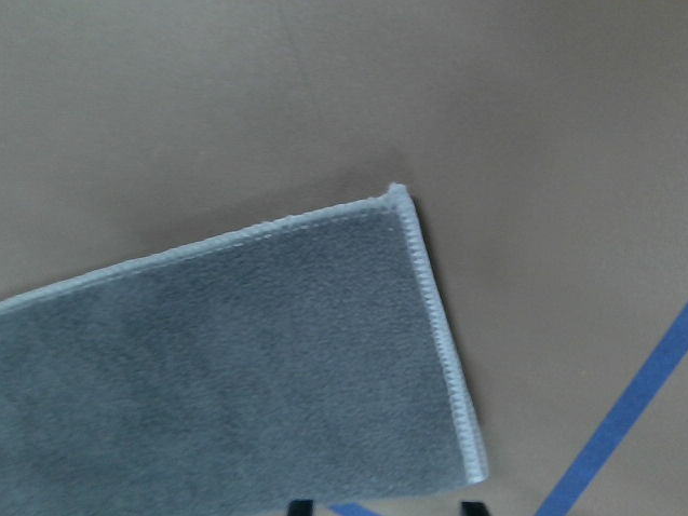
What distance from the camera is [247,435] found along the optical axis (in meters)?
0.214

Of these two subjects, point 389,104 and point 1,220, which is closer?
point 389,104

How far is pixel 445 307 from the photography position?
7.69 inches

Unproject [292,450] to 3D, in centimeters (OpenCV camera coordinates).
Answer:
(-2.2, 8.2, 21.2)

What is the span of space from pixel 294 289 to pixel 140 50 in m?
0.111

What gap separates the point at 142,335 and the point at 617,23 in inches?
8.41

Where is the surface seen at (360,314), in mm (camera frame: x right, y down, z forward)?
(6, 22, 195)

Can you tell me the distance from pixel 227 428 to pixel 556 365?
13.8cm

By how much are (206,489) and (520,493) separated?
5.35 inches

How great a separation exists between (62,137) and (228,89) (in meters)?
0.076

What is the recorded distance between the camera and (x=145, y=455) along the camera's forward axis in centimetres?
22.4

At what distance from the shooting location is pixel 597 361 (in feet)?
0.620

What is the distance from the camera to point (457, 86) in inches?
6.96

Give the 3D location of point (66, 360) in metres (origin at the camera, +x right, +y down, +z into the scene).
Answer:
(-0.123, 0.045, 0.221)

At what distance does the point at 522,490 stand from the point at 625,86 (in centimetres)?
16.1

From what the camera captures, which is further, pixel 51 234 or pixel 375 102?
pixel 51 234

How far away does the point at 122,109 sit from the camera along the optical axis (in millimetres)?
200

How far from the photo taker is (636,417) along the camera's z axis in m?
0.191

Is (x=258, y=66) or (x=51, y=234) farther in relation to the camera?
(x=51, y=234)

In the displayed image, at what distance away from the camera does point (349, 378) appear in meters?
0.201

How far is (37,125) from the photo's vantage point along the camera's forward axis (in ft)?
0.680
